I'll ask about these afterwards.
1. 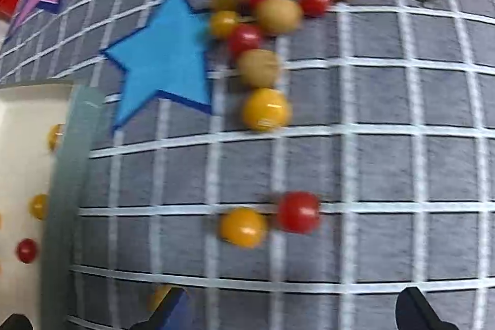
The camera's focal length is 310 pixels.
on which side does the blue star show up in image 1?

Left

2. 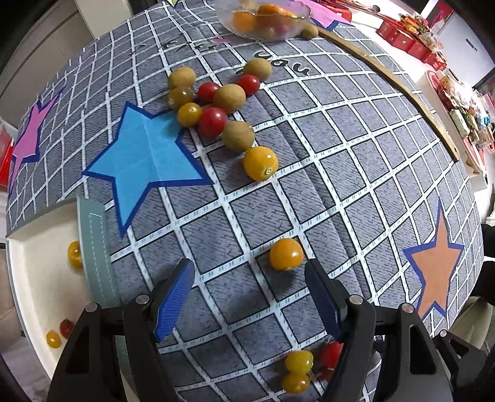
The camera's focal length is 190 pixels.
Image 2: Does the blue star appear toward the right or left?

Left

